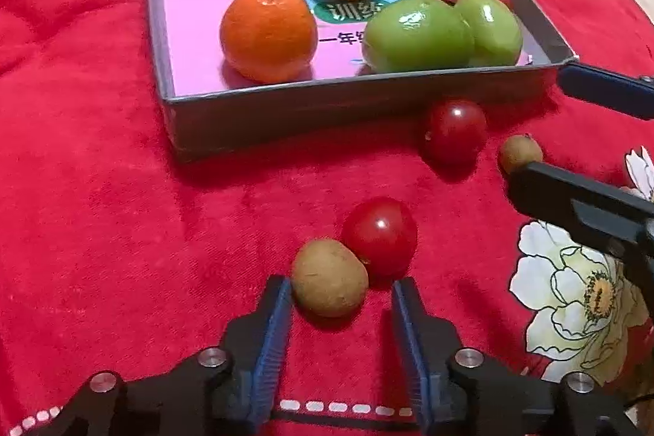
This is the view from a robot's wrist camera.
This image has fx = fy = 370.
The physical width of the small brown round fruit @ [330, 282] comes out to 26 mm.
The straight-line distance between the tangerine @ [267, 32] and the cherry tomato @ [381, 228] is 84 mm.
Relative to the camera, the grey cardboard tray @ [203, 124] sits at a depth of 123 mm.
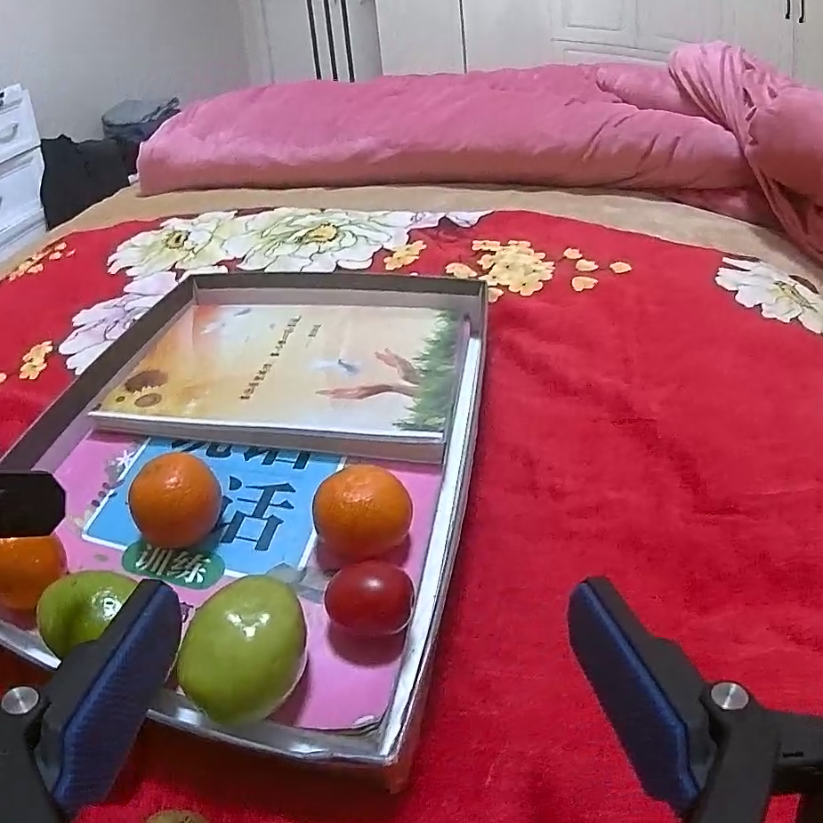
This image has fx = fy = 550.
The physical width of the red tomato @ [367, 596] comes out to 31 mm.
The straight-line distance between the pink quilt @ [786, 146] and the grey cardboard tray @ [60, 427] is 684 mm.
Relative to the camera, the grey cardboard tray @ [60, 427] sits at a depth of 276 mm.
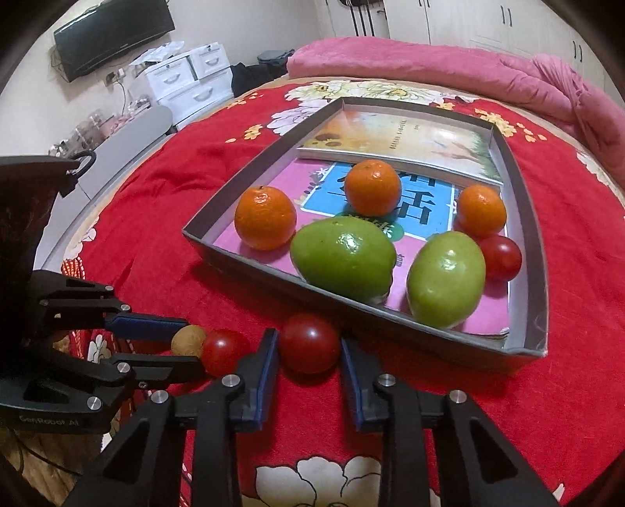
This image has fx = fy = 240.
The physical width of the cherry tomato @ [309, 345] comes out to 29 mm.
The straight-line distance between the cherry tomato @ [309, 345] and the tray @ [476, 344] is 72 mm.
Relative to the camera, the cherry tomato @ [309, 345] sits at a depth of 104 mm.
